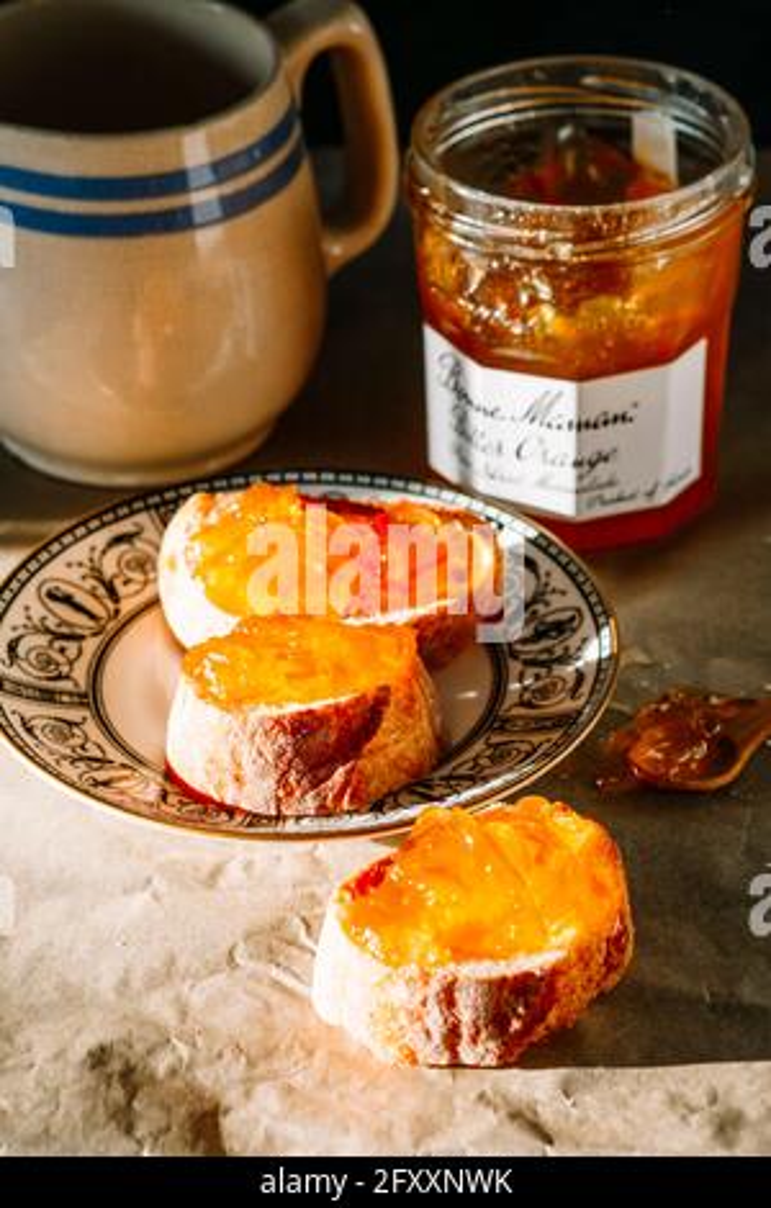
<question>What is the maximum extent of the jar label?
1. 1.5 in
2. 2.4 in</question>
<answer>2. 2.4 in</answer>
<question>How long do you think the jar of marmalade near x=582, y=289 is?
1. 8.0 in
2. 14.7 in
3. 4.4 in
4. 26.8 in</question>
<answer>3. 4.4 in</answer>
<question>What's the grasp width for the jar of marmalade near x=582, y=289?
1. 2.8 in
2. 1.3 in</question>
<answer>1. 2.8 in</answer>
